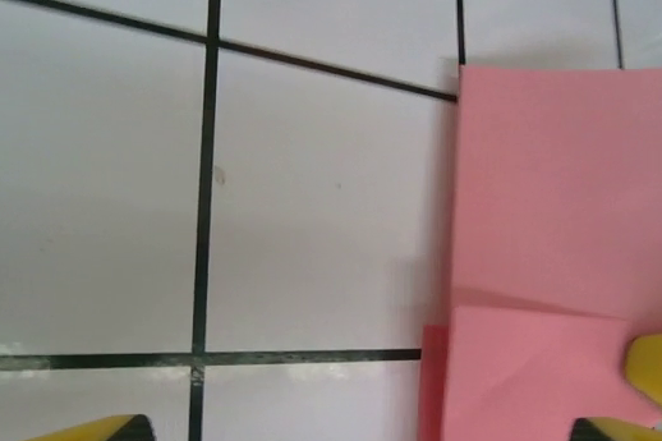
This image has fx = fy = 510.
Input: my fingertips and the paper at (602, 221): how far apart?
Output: 15.5 cm
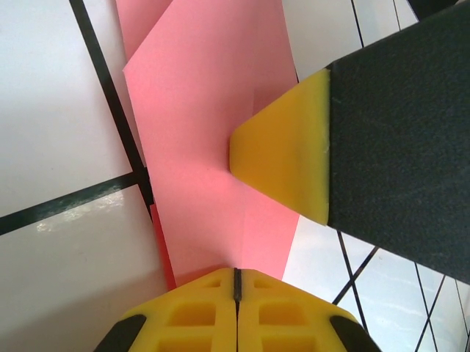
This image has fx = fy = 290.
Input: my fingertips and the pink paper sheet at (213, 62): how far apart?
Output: 7.9 cm
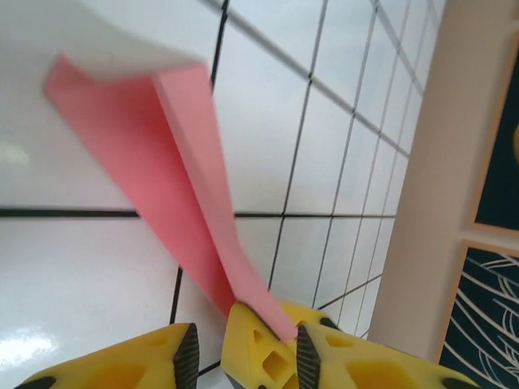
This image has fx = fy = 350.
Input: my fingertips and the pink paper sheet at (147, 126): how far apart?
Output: 9.6 cm
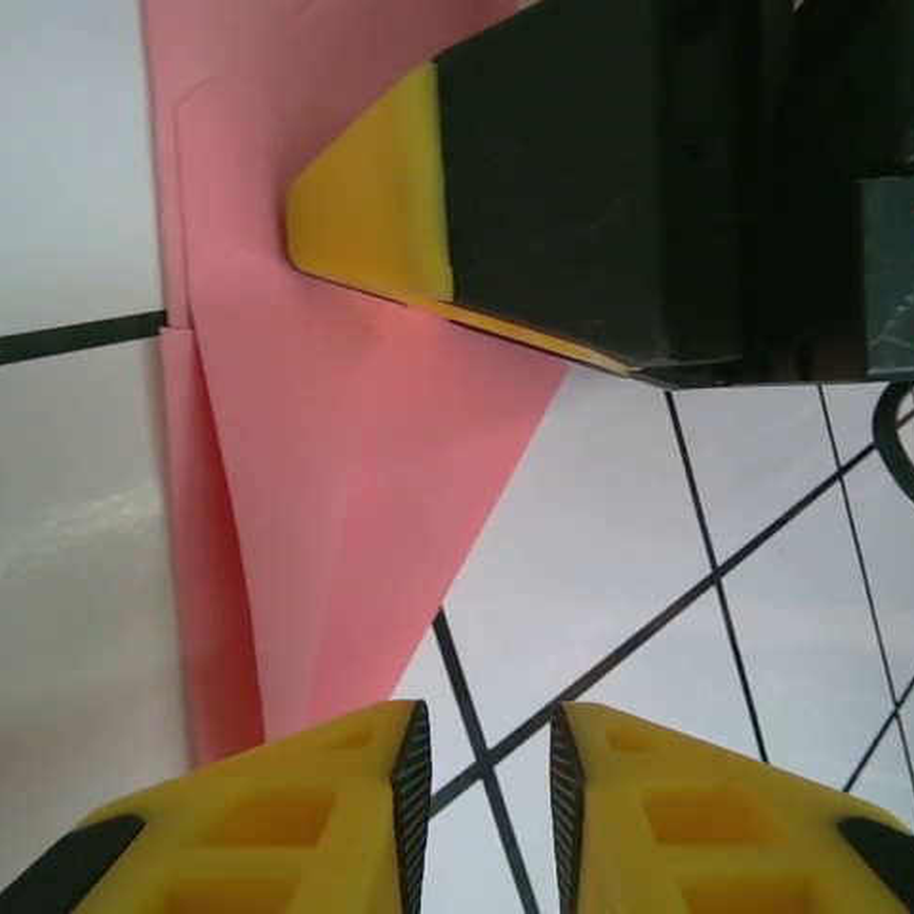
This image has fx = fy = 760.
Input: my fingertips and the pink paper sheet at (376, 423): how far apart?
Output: 7.1 cm
